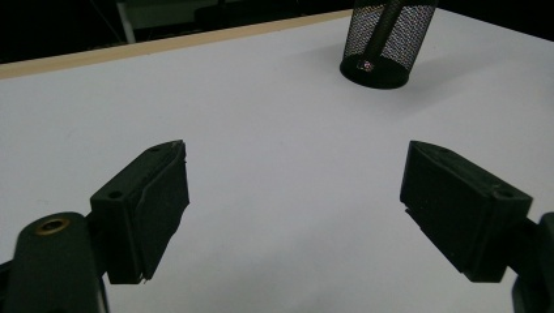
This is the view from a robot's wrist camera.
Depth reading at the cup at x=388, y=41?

That's 11.3 inches.

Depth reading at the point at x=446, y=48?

It's roughly 16.7 inches from the lens.

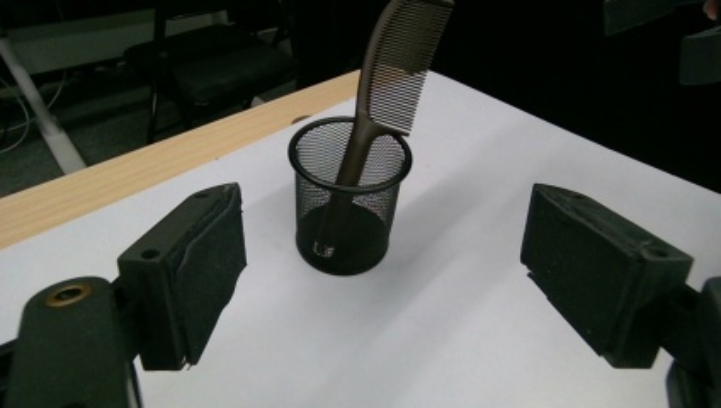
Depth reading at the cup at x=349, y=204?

That's 9.9 inches.

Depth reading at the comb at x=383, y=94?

It's roughly 11.2 inches from the lens.

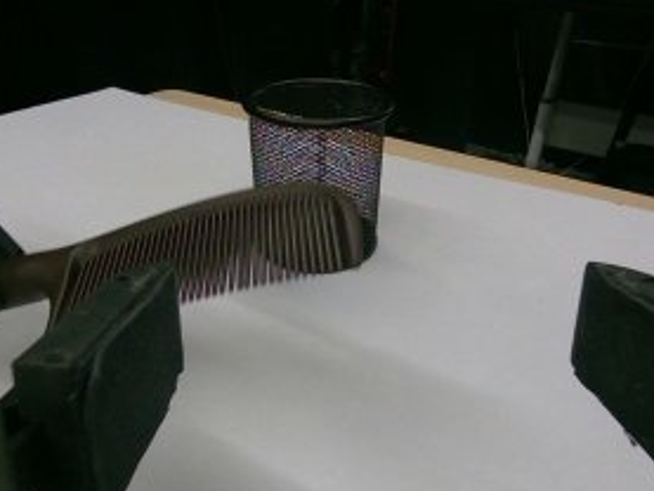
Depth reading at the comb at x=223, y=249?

That's 6.9 inches.

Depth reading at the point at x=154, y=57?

It's roughly 61.2 inches from the lens.

